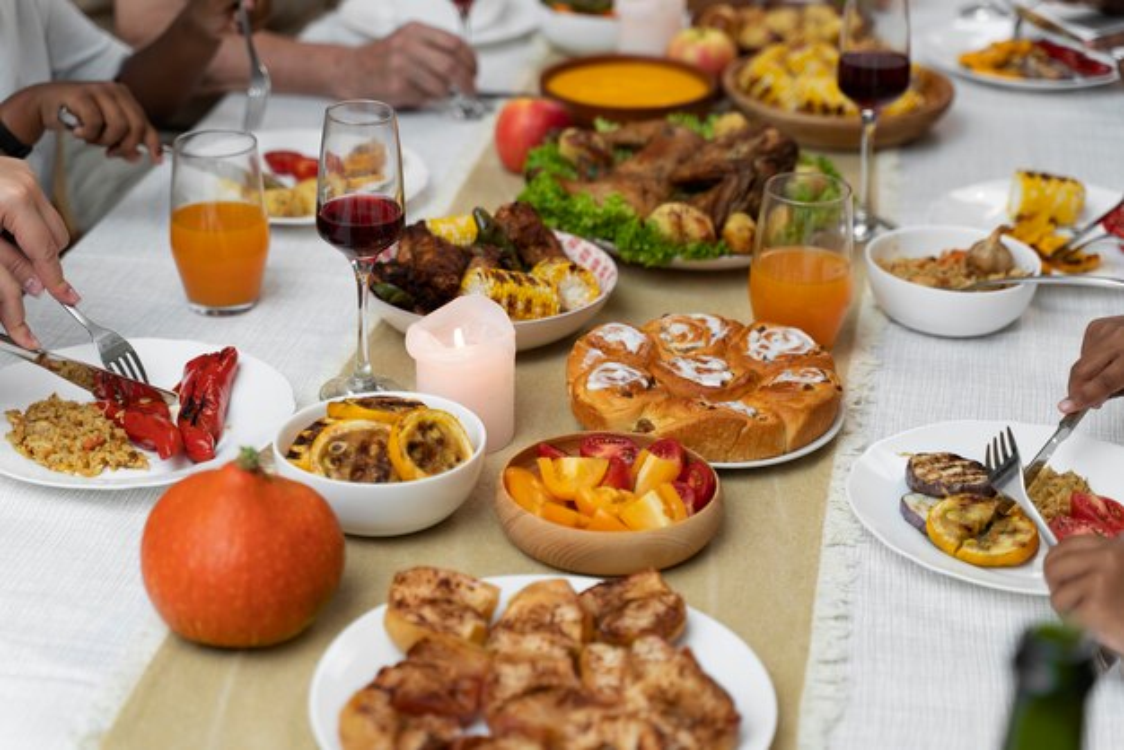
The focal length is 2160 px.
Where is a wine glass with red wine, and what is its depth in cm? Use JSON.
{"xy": [360, 209], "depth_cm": 166.1}
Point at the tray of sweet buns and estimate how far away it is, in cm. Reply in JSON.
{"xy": [710, 384], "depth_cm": 166.0}
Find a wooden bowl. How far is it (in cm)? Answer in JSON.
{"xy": [848, 124], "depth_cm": 224.6}
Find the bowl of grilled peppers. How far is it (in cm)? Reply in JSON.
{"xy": [496, 273], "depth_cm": 178.7}
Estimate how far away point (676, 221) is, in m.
1.935
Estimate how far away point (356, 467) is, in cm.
152.1
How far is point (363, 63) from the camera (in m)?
2.394
